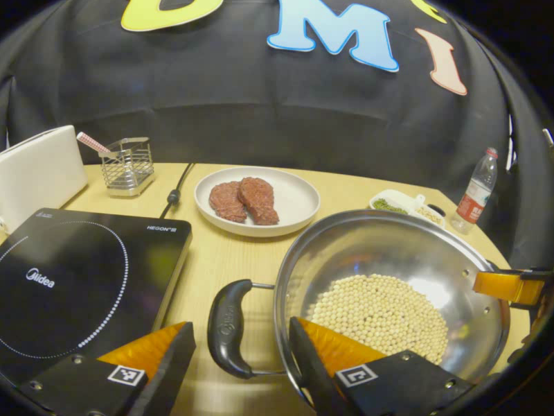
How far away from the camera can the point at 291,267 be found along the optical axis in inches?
6.67

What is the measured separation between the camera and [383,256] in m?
0.249

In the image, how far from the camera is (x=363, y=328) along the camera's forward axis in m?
0.182

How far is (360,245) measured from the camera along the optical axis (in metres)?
0.242

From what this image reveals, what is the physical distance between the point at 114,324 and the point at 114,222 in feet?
0.499

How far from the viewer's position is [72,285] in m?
0.126

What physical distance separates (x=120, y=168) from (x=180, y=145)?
22.6cm

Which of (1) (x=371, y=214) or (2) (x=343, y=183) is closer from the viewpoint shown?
(1) (x=371, y=214)

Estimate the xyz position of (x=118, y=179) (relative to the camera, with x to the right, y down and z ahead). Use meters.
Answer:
(-0.308, -0.069, 0.350)

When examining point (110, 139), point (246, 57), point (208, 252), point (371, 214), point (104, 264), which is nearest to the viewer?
point (104, 264)

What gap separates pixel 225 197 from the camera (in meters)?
0.371

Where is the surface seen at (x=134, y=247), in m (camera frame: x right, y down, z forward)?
(-0.145, 0.045, 0.189)

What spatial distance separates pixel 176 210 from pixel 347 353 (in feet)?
1.145

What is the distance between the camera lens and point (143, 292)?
0.481 feet

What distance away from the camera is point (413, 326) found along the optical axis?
18.2 centimetres

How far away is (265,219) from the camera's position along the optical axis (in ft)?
1.052

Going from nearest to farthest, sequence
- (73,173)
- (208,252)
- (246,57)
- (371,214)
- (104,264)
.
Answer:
(104,264), (371,214), (208,252), (73,173), (246,57)

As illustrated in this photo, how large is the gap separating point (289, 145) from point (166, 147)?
0.336 meters

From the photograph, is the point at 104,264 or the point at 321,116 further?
the point at 321,116

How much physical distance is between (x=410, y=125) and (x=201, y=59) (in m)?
0.617

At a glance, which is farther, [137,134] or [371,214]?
[137,134]

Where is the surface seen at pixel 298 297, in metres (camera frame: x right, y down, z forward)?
(0.022, 0.092, 0.188)

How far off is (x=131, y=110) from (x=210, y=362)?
0.647 metres
